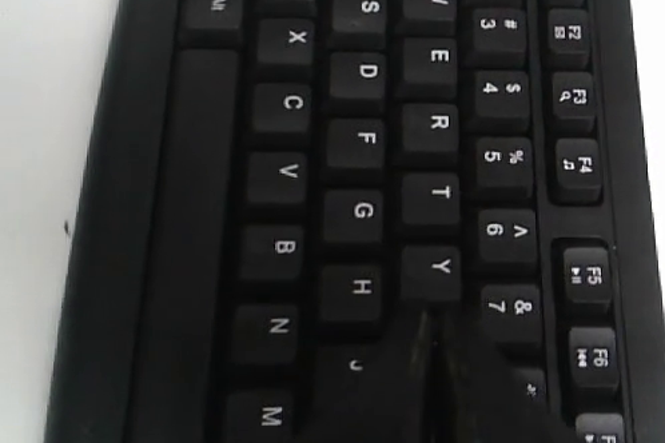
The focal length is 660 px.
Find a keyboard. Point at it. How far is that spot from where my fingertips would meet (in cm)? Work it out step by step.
Where the fingertips would meet: pixel (435, 391), depth ≈ 12.0 cm
Keyboard: pixel (366, 114), depth ≈ 17.3 cm
Forward = object depth - fingertip depth = 17.3 - 12.0 = 5.3 cm
Right of the fingertips ≈ -1.7 cm
Down from the fingertips ≈ -5.8 cm
Straight-line distance = √(forward² + right² + down²) = √(5.3² + (-1.7)² + (-5.8)²) = 8.0 cm
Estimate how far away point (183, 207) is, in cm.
16.2
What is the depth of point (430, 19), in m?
0.180
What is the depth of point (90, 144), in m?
0.176
